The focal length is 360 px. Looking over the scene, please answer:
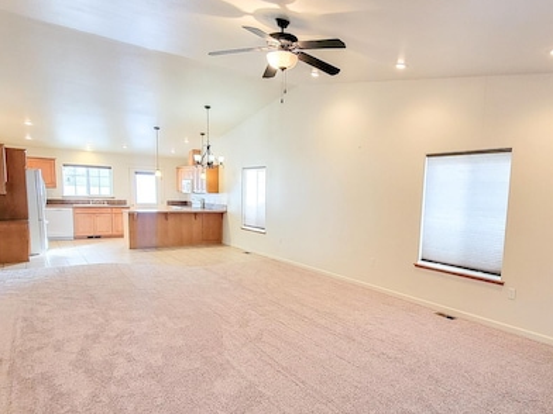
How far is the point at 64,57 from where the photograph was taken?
5.61m

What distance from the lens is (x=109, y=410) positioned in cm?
233

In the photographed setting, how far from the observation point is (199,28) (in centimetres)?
390

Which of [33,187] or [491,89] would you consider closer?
[491,89]

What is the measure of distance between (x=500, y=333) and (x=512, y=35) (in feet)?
8.98

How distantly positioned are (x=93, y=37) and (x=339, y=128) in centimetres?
327

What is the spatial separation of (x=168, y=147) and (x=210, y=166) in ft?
6.73

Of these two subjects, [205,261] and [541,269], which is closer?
[541,269]

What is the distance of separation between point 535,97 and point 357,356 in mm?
2961

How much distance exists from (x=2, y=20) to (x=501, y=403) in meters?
6.14

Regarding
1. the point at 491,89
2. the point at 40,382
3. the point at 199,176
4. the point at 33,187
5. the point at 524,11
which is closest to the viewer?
the point at 524,11

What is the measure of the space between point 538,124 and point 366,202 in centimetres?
243

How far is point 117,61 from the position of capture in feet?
18.6

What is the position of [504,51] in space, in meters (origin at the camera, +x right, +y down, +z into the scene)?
(1.93, -1.31, 2.82)

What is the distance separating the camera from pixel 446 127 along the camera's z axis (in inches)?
157

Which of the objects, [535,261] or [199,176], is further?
[199,176]

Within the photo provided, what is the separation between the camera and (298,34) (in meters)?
3.62

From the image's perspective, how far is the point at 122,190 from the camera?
1200 cm

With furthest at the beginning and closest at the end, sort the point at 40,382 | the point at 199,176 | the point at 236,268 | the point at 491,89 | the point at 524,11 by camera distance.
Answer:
the point at 199,176, the point at 236,268, the point at 491,89, the point at 40,382, the point at 524,11

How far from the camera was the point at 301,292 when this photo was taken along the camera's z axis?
4875mm

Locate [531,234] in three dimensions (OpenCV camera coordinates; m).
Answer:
(2.52, 0.27, 3.11)

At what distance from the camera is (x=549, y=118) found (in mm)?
3019

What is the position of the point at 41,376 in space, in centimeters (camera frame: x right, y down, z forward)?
(-160, 123, 283)
